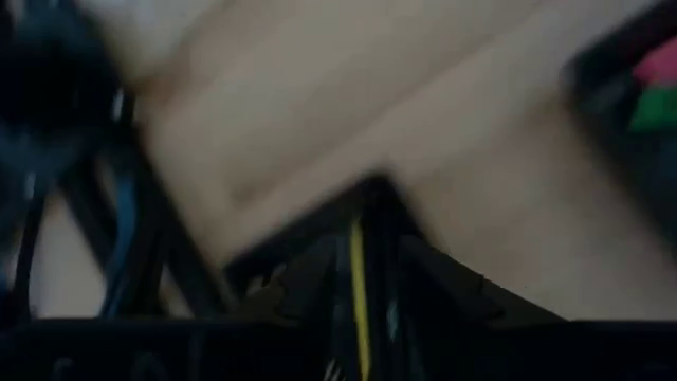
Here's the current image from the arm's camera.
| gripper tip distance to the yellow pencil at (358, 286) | 4.9 in. |
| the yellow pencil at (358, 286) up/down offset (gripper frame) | Down 3.2 in. |
